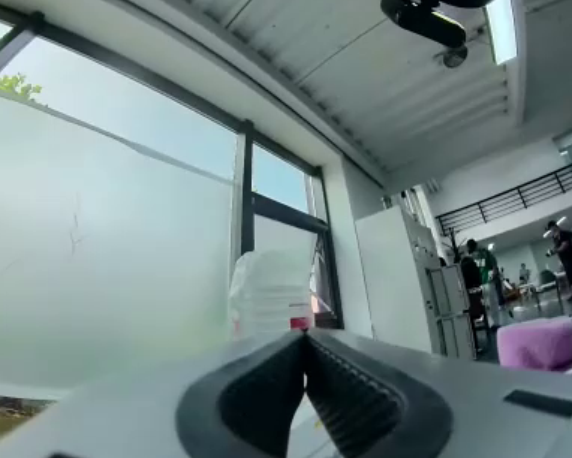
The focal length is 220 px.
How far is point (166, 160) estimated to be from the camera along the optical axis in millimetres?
1194

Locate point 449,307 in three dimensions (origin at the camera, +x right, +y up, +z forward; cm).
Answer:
(139.1, -68.9, 161.9)

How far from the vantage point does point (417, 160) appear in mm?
2488

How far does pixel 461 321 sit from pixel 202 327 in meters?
1.999

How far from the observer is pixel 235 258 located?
4.233ft

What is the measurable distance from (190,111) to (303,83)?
0.916 m

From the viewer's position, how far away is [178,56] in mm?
1120

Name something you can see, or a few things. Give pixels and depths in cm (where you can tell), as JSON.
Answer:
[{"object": "window", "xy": [74, 237]}, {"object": "white jug", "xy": [265, 289], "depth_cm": 63.8}]

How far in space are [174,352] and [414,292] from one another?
1465 millimetres

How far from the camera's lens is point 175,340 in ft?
3.184

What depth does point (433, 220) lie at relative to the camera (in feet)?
15.390

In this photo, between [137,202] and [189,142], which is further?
[189,142]

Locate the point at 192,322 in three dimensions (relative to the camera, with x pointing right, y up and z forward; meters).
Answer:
(-0.469, -0.470, 1.054)

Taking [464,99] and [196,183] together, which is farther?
[464,99]

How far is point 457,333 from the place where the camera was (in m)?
1.550

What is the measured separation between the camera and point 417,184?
2493 mm

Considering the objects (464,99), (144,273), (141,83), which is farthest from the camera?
(464,99)

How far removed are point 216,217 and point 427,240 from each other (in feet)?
5.943
